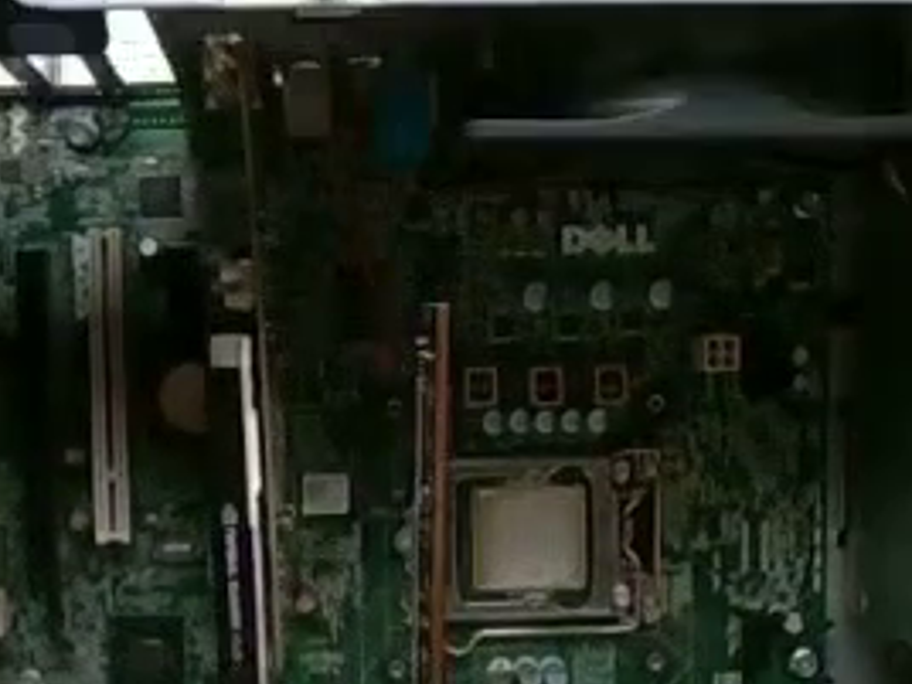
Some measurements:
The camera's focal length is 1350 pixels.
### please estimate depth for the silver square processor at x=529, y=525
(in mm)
382 mm

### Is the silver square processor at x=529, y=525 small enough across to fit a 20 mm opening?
no

